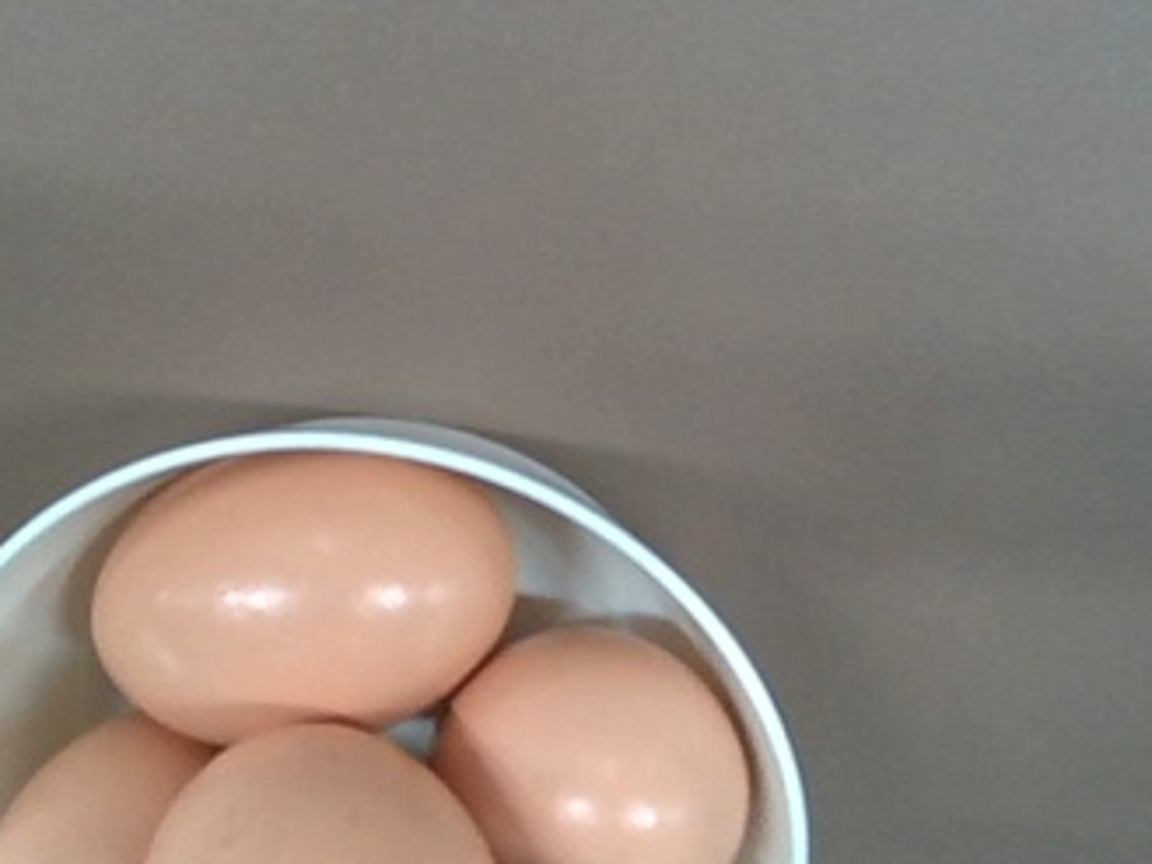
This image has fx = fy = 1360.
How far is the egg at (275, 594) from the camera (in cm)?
18.5
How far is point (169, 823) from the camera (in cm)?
16.8
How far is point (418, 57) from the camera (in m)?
0.186
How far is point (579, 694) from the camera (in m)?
0.182
